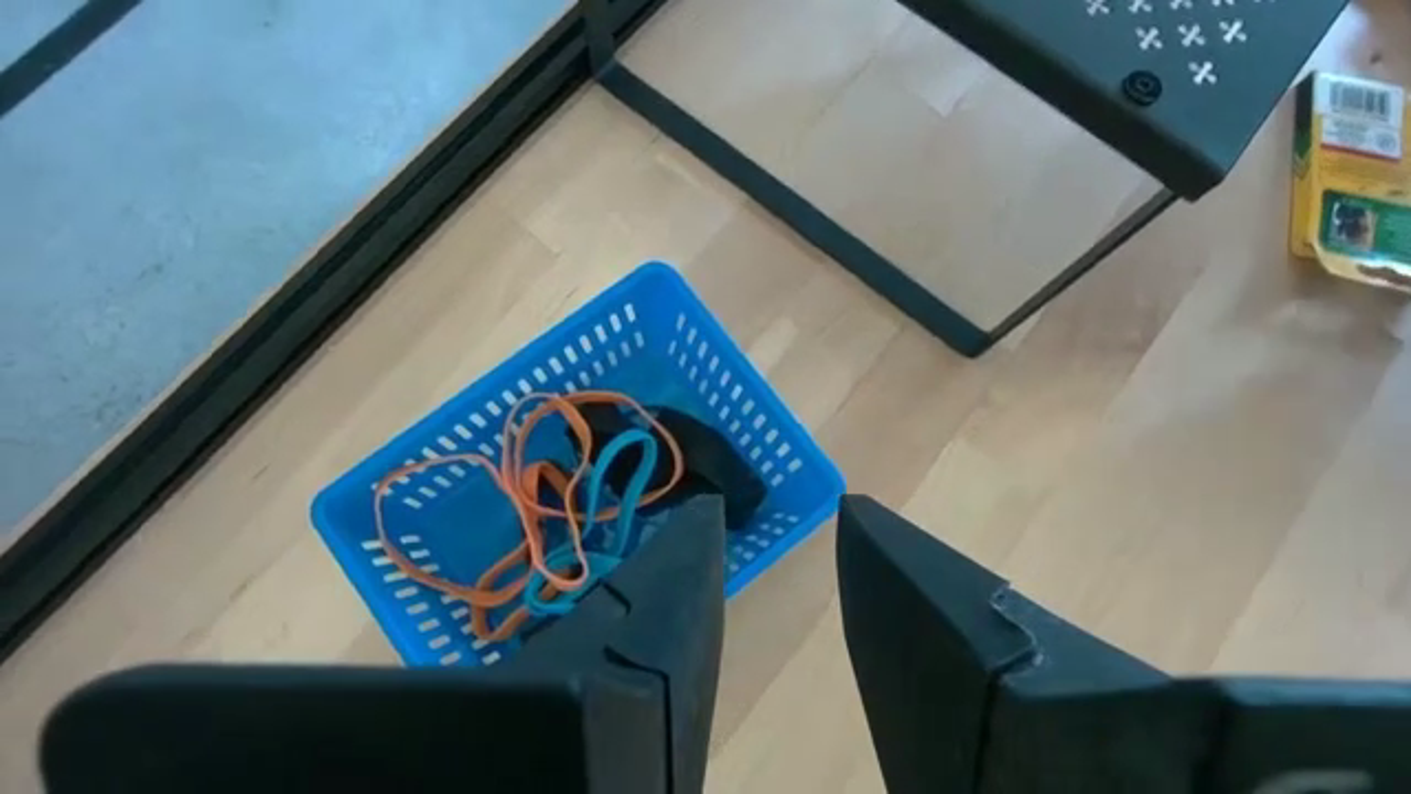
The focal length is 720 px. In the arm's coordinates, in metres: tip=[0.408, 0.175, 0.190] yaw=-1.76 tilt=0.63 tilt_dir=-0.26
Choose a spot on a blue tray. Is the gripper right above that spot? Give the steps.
Blue tray: pixel (453, 497)
Going straight down, the gripper lands at: (715, 581)
Offset right in the image ≈ -0.108 m
Offset up in the image ≈ 0.033 m
Image right, in the arm's axes = (cos(yaw), sin(yaw)) = (cos(-1.76), sin(-1.76)) = (-0.188, -0.982)
Image up, in the arm's axes = (-sin(yaw), cos(yaw)) = (0.982, -0.188)
Move = offset right × image right + offset up × image up = -0.108 × (-0.188, -0.982) + 0.033 × (0.982, -0.188) = (0.053, 0.100) m
Goal = tip + move = (0.408, 0.175) + (0.053, 0.100) = (0.461, 0.275) m
Length of the move = √(0.053² + 0.100²) = 0.113 m
Lined up (within 0.02 m)? 0.113 ≥ 0.02, so no
